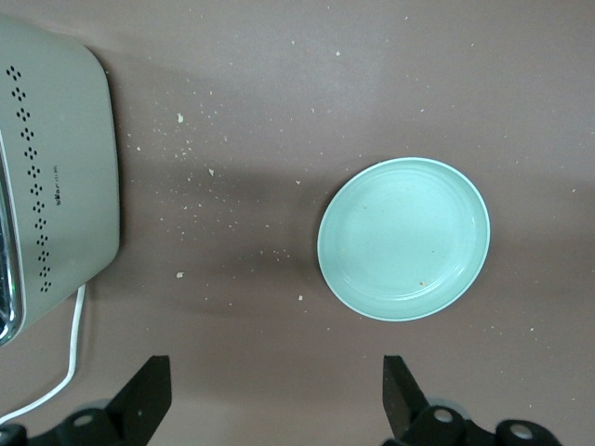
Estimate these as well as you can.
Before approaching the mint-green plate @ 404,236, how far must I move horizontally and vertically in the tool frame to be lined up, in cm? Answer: right by 13, up by 3
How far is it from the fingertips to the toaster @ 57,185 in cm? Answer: 24
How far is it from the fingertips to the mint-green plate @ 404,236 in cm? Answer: 30
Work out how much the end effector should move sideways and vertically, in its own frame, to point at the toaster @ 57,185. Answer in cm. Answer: left by 18, up by 8
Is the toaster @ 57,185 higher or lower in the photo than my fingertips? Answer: higher
